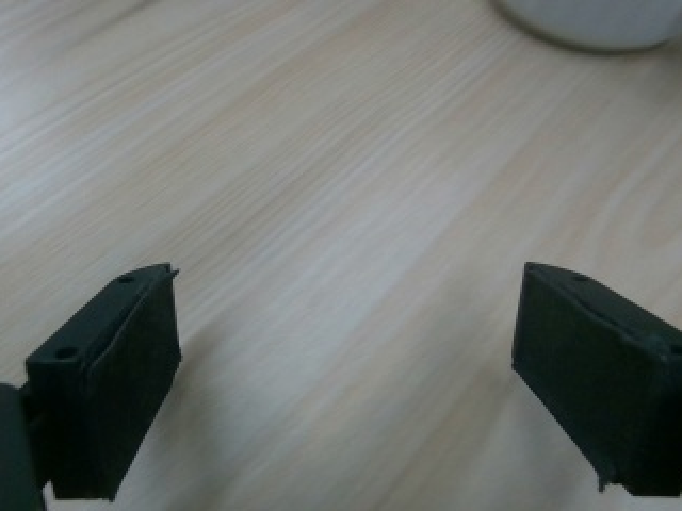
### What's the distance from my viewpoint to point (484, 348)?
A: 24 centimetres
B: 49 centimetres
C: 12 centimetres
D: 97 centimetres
C: 12 centimetres

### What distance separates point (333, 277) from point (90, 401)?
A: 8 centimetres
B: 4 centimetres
A: 8 centimetres

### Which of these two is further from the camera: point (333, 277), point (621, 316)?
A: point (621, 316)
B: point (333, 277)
B: point (333, 277)

